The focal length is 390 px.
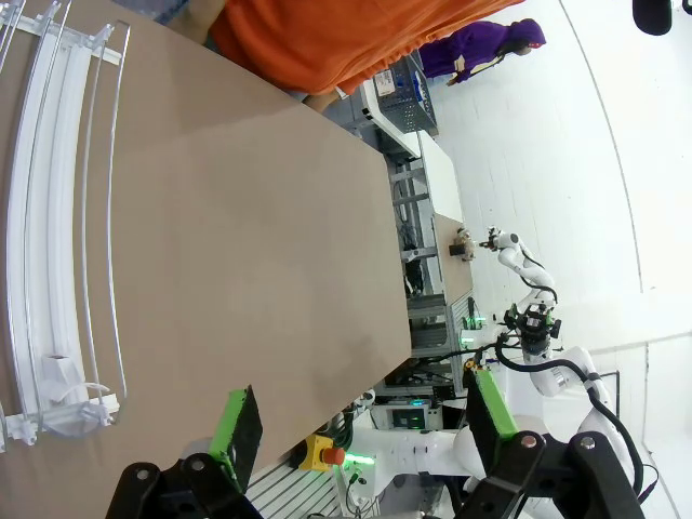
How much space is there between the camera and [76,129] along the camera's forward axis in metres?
0.287

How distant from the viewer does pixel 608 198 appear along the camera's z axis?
3.769 m

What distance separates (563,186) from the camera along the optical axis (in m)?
4.024

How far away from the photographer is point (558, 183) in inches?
159.82

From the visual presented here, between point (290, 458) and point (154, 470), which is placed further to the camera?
point (290, 458)

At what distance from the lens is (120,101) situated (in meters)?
0.340

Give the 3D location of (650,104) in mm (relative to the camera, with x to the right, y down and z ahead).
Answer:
(3607, -2133, 3424)

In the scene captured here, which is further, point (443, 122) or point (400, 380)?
point (443, 122)

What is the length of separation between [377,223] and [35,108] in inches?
33.01

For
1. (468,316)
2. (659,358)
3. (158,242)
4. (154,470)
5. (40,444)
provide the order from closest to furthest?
1. (154,470)
2. (40,444)
3. (158,242)
4. (468,316)
5. (659,358)

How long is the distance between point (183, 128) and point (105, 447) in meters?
0.371

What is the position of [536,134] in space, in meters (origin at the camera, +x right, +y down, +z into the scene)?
(2.217, -1.757, 4.156)

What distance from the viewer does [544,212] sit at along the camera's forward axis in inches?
163.21

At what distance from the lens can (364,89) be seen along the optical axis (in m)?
1.087

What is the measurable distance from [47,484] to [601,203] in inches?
191.40

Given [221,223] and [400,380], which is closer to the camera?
[221,223]

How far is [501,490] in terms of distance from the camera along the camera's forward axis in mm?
85

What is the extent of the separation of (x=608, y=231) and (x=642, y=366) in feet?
5.225

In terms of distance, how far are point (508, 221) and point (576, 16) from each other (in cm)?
314.2

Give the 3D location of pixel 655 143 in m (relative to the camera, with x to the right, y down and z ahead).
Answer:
(3.565, -1.612, 3.432)

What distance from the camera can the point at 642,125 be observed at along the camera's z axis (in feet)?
11.494

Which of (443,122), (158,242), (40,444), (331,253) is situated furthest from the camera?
(443,122)

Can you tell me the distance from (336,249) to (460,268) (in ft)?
7.337
